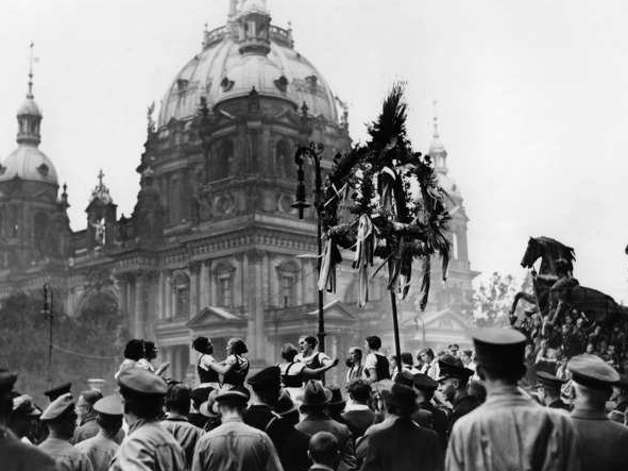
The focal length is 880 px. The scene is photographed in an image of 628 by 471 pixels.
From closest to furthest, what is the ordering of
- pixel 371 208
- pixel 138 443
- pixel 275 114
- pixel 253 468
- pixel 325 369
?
pixel 138 443
pixel 253 468
pixel 325 369
pixel 371 208
pixel 275 114

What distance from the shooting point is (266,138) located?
56.6 meters

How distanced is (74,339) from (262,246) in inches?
570

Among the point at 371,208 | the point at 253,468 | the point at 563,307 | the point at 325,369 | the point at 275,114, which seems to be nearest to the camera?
the point at 253,468

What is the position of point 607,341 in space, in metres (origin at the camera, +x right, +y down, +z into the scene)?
(6.61, 2.40, 19.85)

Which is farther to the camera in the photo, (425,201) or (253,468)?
(425,201)

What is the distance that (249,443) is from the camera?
632cm

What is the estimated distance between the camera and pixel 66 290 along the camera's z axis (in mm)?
68220

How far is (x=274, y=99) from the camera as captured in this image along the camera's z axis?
58652 millimetres

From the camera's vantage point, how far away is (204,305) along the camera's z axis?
181 ft

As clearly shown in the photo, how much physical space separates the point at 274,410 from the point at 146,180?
60855mm

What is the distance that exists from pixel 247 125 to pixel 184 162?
1167 centimetres

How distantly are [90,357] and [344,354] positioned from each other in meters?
17.8

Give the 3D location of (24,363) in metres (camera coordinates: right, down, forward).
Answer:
(-18.73, 8.26, 56.33)

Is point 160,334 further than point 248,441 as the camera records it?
Yes

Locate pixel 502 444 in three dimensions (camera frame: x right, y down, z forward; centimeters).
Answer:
(92, 102, 427)

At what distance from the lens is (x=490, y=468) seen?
4.25m

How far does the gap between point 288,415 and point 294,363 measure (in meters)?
3.89

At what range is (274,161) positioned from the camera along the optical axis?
186 ft

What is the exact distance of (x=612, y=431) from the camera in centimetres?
547

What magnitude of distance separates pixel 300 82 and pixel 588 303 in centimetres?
4994

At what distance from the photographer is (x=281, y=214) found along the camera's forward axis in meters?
55.3
